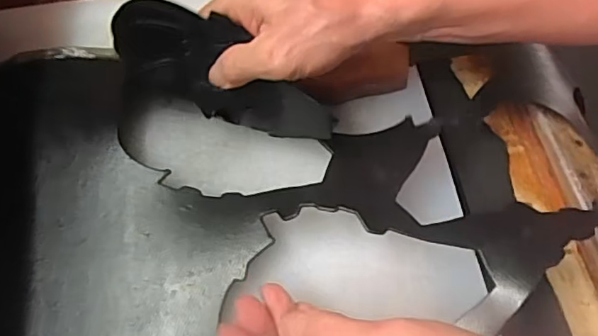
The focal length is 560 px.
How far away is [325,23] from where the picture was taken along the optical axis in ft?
1.071

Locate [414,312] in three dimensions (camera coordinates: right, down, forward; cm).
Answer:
(6.9, 8.6, 33.6)

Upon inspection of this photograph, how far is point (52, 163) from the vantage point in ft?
1.288

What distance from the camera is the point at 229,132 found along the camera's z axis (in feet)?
1.382

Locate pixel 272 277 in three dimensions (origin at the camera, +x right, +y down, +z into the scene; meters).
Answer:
(-0.016, 0.067, 0.345)

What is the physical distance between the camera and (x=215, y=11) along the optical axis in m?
0.352

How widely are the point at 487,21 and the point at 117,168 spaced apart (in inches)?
10.31

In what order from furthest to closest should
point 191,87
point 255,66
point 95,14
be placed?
point 95,14, point 191,87, point 255,66

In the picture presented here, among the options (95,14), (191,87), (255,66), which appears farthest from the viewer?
(95,14)

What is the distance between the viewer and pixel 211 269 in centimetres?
34.9

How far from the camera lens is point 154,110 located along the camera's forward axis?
1.419 ft

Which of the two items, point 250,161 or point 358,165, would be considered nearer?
point 358,165

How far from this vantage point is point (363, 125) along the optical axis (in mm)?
425

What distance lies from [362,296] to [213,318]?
0.090 m

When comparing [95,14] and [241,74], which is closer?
[241,74]

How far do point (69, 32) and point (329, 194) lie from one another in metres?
0.305

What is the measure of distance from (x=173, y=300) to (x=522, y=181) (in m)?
0.270

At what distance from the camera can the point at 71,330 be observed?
34.2 centimetres

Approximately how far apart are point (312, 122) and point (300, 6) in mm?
76

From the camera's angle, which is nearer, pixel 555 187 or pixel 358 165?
pixel 358 165

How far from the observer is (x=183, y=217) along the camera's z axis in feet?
1.204

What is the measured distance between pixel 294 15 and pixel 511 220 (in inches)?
7.12

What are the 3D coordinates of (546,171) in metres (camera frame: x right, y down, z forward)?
(0.188, 0.003, 0.424)
